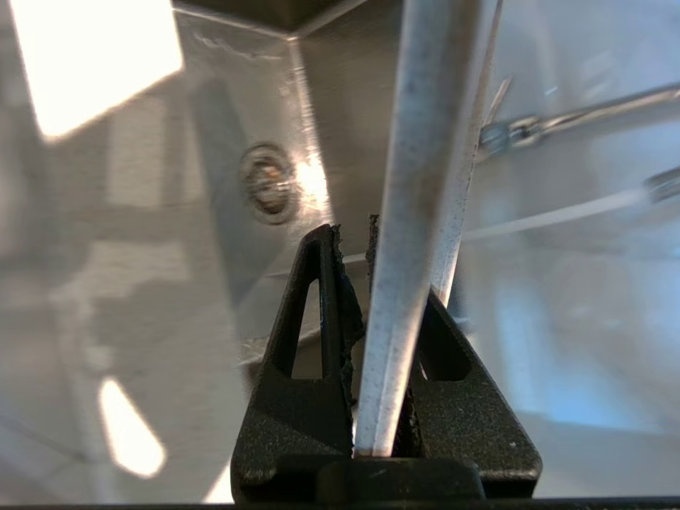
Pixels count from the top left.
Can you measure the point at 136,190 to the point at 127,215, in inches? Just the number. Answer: 0.6
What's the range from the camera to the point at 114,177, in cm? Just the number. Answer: 25.2
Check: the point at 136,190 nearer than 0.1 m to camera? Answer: No
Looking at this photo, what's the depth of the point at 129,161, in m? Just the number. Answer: 0.260
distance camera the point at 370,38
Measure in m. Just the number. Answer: 0.660
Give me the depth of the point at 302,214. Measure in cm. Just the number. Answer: 70.5
